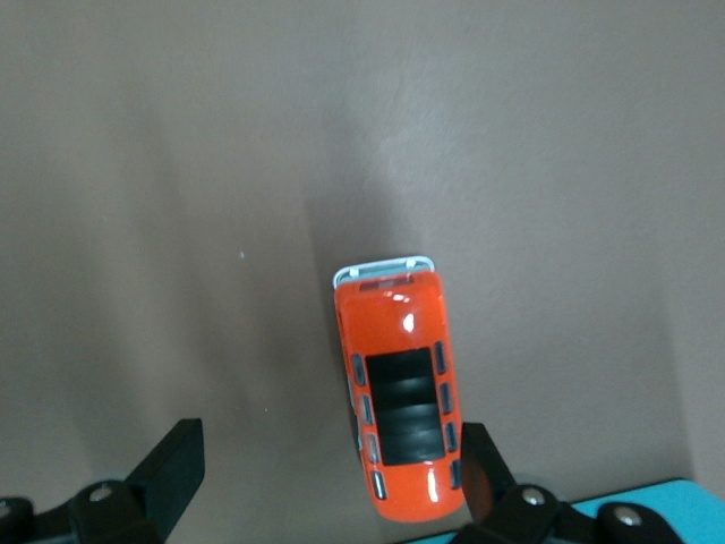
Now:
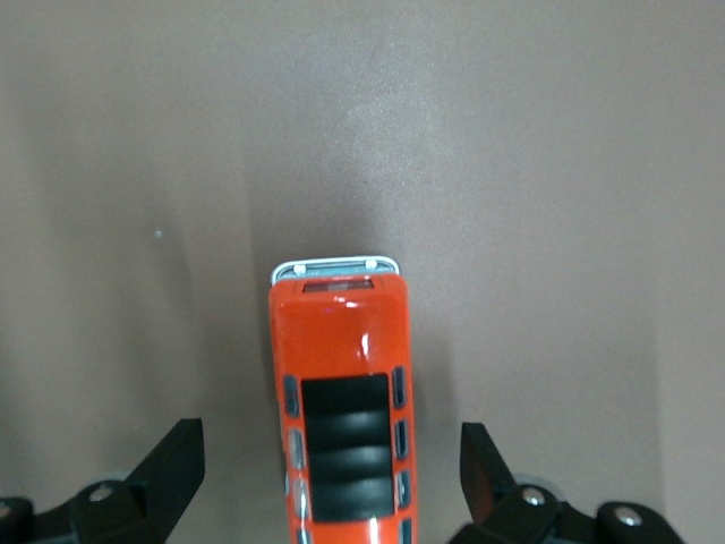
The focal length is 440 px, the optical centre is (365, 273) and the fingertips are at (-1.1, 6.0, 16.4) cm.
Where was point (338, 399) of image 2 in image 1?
[394, 370]
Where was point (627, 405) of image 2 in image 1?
[645, 364]
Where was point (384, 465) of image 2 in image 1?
[434, 418]
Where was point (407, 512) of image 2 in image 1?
[455, 454]
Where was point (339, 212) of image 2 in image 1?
[381, 224]
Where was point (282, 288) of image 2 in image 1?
[344, 289]
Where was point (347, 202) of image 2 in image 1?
[387, 215]
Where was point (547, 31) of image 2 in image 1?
[542, 53]
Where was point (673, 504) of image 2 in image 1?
[698, 446]
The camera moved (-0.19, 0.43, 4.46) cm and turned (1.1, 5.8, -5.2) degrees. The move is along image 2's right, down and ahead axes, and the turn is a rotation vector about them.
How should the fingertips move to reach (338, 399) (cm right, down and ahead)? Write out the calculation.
Same point in image 1: (394, 370)
Lens distortion: small
Corrected for the turn = (394, 370) rotated by (-1.1, -5.8, 5.2) degrees = (340, 379)
Shift in y = 379 - 399 = -20 px
Pixels from centre = 379 - 273 = 106 px
Depth = (focal length × move down - pixels from centre × move ahead) / shift = (440 × 0.43 - 106 × 4.46) / (-20) = (189.2 - 472.76) / (-20) = -283.56 / (-20) = 14.2 cm
Right of the camera = (x - centre x) × depth / focal length = (338 - 365) × 14.2 / 440 = -0.9 cm
Down from the camera = (y - centre y) × depth / focal length = (399 - 273) × 14.2 / 440 = 4.1 cm
From the fingertips = (right, down, depth) - fingertips = (-0.9, 4.1, 14.2) - (-1.1, 6.0, 16.4) = (0.2, -1.9, -2.2) cm
If I closed now, would that point be between the fingertips? no
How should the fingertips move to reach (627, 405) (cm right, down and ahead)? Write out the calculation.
Same point in image 1: (645, 364)
Lens distortion: small
Corrected for the turn = (645, 364) rotated by (-1.1, -5.8, 5.2) degrees = (578, 389)
Shift in x = 578 - 627 = -49 px
Pixels from centre = 578 - 365 = 213 px
Depth = (focal length × move right - pixels from centre × move ahead) / shift = (440 × (-0.19) - 213 × 4.46) / (-49) = (-83.6 - 949.98) / (-49) = -1033.58 / (-49) = 21.1 cm
Right of the camera = (x - centre x) × depth / focal length = (627 - 365) × 21.1 / 440 = 12.6 cm
Down from the camera = (y - centre y) × depth / focal length = (405 - 273) × 21.1 / 440 = 6.3 cm
From the fingertips = (right, down, depth) - fingertips = (12.6, 6.3, 21.1) - (-1.1, 6.0, 16.4) = (13.7, 0.3, 4.7) cm
If I closed now, would that point be between the fingertips? no
